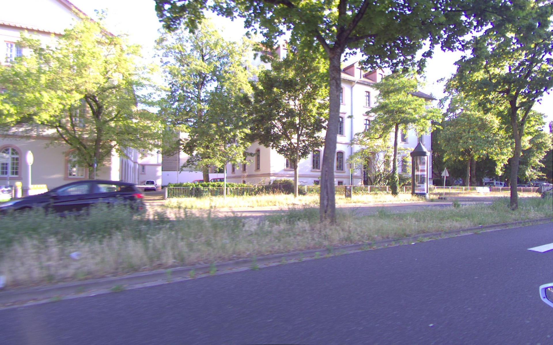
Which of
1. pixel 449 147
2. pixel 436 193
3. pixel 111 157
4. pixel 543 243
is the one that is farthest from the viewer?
pixel 449 147

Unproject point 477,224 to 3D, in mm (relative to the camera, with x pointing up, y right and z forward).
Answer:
(-1440, 5942, 8454)

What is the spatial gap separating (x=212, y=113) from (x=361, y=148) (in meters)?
19.8

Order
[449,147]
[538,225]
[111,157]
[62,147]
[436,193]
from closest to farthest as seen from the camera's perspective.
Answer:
[538,225], [62,147], [111,157], [436,193], [449,147]

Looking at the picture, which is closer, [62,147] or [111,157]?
[62,147]

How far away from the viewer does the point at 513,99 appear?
40.4 ft

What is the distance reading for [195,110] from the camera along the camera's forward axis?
29339 mm

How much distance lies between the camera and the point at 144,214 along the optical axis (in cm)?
636

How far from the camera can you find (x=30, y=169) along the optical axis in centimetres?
2108

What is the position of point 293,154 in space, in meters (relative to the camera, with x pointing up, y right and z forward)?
(1.43, 1.09, 21.06)

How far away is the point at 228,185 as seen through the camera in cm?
2425

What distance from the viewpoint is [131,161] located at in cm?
4430

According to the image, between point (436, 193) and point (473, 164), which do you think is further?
point (473, 164)

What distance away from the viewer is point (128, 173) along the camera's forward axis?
40.5 metres

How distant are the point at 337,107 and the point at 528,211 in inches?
391

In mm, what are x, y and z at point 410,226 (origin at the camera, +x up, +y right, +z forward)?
(-1293, 3414, 7344)

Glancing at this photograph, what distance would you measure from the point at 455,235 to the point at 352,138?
2180 cm

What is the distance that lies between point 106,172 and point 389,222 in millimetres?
22890

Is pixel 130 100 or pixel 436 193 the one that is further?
pixel 436 193

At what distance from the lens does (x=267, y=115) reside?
19594 mm

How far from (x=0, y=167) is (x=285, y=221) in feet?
80.7

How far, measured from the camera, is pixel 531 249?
599 cm

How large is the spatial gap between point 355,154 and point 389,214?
2605cm
